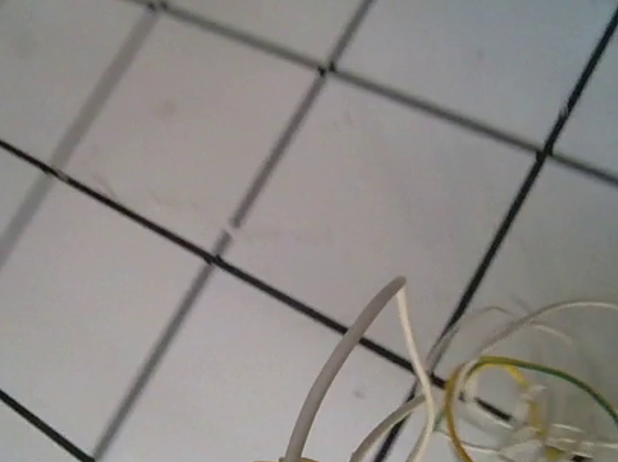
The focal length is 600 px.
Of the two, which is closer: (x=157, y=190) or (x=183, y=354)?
(x=183, y=354)

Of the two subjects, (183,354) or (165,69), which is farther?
(165,69)

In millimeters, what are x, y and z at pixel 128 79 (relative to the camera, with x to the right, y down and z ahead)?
(-90, -75, 297)

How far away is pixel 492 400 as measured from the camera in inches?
8.67

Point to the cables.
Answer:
(524, 420)

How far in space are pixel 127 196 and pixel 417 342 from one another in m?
0.146

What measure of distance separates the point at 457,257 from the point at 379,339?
0.044m

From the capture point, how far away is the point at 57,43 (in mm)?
314

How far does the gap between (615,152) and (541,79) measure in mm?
42

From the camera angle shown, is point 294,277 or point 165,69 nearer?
point 294,277

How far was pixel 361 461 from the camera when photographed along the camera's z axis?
0.726 feet

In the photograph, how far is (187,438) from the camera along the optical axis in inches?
9.26

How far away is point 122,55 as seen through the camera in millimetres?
303

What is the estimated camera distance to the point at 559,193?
0.241 metres

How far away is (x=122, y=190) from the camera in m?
0.278

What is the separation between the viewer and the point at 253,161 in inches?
10.62

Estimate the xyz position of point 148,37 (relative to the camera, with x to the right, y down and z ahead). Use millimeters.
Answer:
(-81, -97, 303)
